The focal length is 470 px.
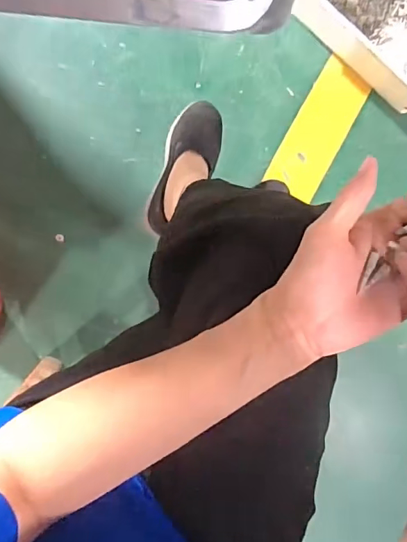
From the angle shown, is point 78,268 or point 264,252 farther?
point 78,268

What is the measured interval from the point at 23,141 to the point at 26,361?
403 millimetres

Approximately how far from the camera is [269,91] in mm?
914

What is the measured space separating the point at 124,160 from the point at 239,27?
1.891ft

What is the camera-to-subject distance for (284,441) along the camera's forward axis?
38.0cm

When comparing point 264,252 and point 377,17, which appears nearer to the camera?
point 264,252

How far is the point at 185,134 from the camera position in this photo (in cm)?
73.5

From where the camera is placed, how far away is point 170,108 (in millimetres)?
900

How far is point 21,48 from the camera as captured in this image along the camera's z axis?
0.845 meters

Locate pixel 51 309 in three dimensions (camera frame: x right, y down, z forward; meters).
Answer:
(-0.279, 0.072, 0.862)

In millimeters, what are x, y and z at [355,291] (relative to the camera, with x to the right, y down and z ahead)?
(95, 13, 290)

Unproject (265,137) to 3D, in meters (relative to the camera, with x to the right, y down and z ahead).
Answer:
(0.120, -0.257, 0.908)

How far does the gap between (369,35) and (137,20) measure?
29.63 inches

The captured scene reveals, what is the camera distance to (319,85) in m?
0.921

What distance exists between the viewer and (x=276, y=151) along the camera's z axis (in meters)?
0.907

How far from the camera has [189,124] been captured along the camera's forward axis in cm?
73.7

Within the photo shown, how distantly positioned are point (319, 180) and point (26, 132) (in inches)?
22.00

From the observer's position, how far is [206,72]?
2.970ft

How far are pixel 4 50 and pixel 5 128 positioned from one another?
0.133 meters

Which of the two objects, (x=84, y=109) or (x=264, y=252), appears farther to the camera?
(x=84, y=109)

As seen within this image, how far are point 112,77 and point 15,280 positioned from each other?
41.8cm
